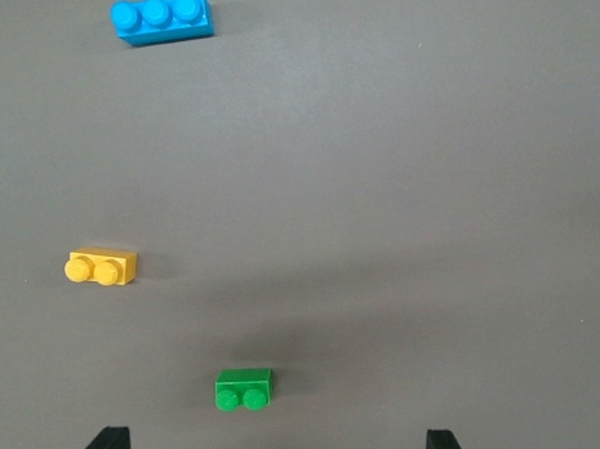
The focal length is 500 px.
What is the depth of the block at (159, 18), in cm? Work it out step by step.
Actual span ~ 9.8 cm
Opposite edges: (114, 25), (211, 12)
Span in pixels = sqrt((211 - 114)**2 + (25 - 12)**2) = 98 px
Distance from the camera = focal length * actual span / span in pixels = 500 * 9.8 / 98 = 50.0 cm
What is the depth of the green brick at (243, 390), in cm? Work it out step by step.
Actual span ~ 6.6 cm
Opposite edges: (216, 390), (272, 390)
Span in pixels = 272 - 216 = 56 px
Distance from the camera = focal length * actual span / span in pixels = 500 * 6.6 / 56 = 58.9 cm
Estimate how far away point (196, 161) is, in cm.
57.2
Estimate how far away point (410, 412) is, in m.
0.63
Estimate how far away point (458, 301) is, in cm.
60.5
